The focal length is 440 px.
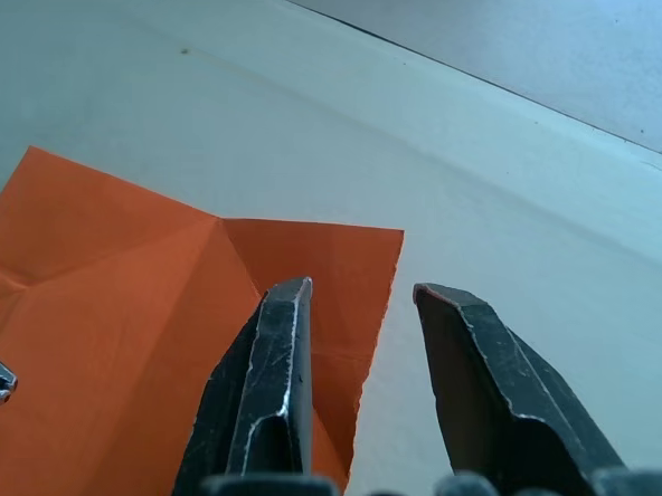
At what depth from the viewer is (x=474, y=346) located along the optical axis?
7.0 centimetres

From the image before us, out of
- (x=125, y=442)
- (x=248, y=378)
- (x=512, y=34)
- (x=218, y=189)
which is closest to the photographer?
(x=248, y=378)

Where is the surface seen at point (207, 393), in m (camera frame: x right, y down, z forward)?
(-0.018, 0.022, 0.065)

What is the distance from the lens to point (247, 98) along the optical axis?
185 millimetres

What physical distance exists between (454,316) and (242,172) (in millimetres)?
112

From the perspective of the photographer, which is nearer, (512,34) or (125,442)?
(125,442)

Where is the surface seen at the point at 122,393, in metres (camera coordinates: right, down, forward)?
(-0.062, 0.044, 0.131)

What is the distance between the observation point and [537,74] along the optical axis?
199mm

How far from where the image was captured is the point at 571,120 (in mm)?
191

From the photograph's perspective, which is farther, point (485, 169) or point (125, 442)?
point (485, 169)

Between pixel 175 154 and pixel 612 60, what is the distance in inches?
8.20

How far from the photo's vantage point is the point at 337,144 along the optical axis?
176mm

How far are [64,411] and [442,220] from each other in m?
0.138

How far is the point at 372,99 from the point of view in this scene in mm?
188

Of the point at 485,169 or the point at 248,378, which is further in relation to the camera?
the point at 485,169

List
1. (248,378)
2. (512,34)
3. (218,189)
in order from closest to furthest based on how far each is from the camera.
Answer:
(248,378) → (218,189) → (512,34)

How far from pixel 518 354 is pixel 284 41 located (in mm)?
182

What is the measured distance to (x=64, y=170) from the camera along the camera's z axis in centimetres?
16.1

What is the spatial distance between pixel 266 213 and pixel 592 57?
6.97 inches

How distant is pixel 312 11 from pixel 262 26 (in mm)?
27

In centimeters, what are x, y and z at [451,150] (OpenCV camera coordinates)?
(4.9, -4.0, 17.7)

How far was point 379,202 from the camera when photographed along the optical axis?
0.164m

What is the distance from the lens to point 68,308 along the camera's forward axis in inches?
5.51
